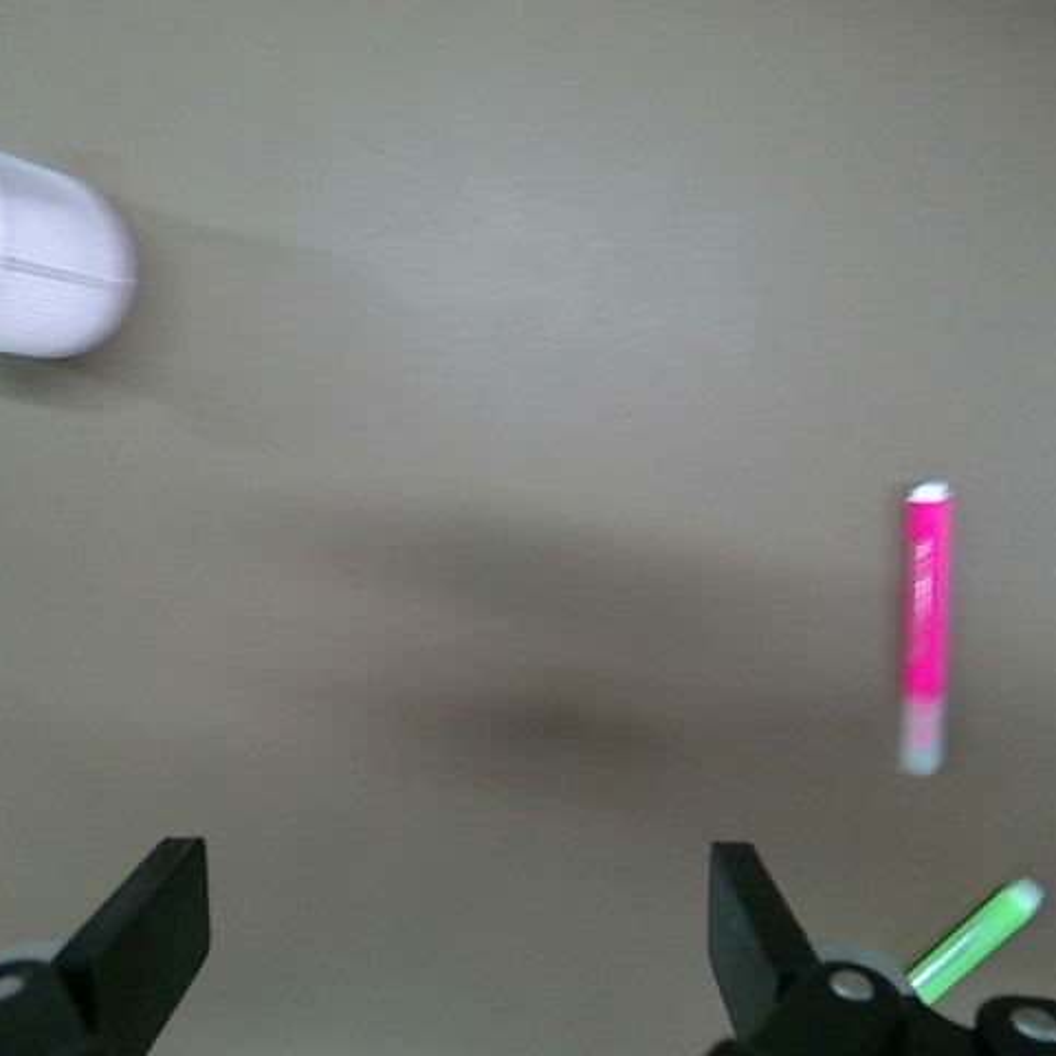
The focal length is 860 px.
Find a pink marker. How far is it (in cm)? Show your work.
Position in the image: (931, 500)
Opposite edges: (922, 775), (930, 483)
Apparent span = √((930 - 922)² + (775 - 483)²) = 292 px
True span ≈ 13.8 cm
Depth = focal length × true span / apparent span = 860 × 13.8 / 292 = 40.6 cm
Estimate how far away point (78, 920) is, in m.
0.430
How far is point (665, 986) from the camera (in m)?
0.423
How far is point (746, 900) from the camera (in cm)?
12.7
